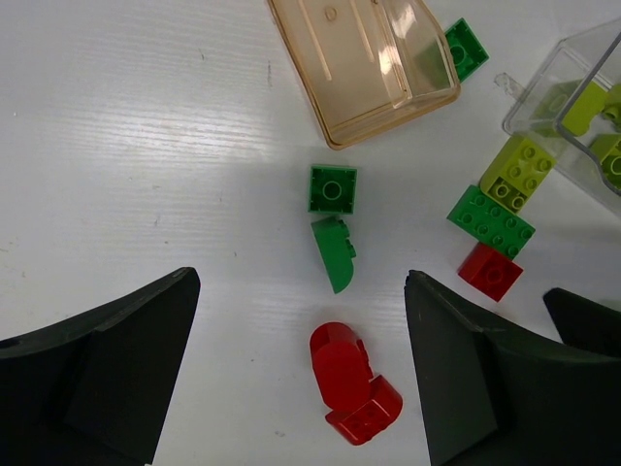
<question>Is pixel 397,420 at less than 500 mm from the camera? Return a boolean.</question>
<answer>true</answer>
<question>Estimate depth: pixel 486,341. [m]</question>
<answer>approx. 0.078 m</answer>
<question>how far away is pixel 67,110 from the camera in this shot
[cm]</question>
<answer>approx. 25.6 cm</answer>
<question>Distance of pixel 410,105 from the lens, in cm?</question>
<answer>approx. 27.0 cm</answer>
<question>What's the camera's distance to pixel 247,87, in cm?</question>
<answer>approx. 26.1 cm</answer>
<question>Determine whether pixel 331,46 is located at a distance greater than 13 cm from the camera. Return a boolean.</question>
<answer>true</answer>
